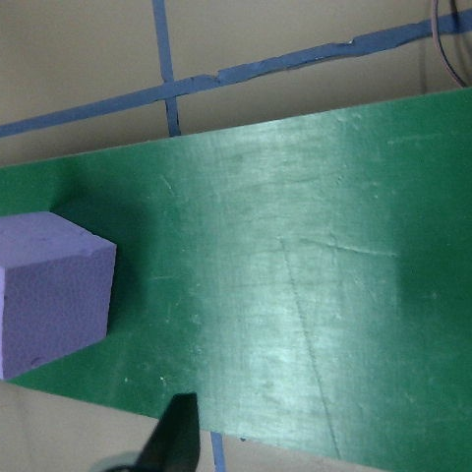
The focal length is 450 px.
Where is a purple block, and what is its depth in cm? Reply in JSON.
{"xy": [43, 295], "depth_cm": 22.1}
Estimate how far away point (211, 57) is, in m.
0.280
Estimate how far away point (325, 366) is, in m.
0.195
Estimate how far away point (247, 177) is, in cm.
19.8
